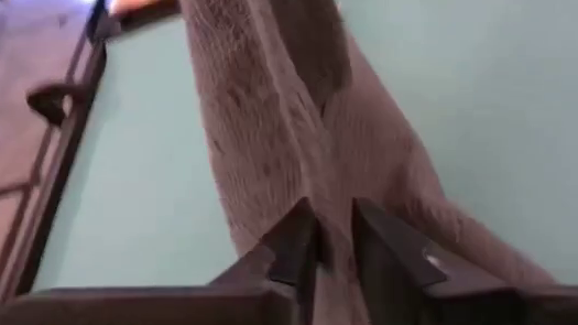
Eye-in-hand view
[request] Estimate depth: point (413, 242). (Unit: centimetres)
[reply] I'd say 7.4 centimetres.
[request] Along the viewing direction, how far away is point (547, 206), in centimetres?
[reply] It's roughly 26.1 centimetres from the lens.
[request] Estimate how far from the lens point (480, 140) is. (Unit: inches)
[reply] Its depth is about 12.0 inches.
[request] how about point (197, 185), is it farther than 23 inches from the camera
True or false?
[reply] False.
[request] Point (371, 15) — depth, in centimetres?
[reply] 43.3 centimetres, roughly.
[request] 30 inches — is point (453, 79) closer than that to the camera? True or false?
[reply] True.
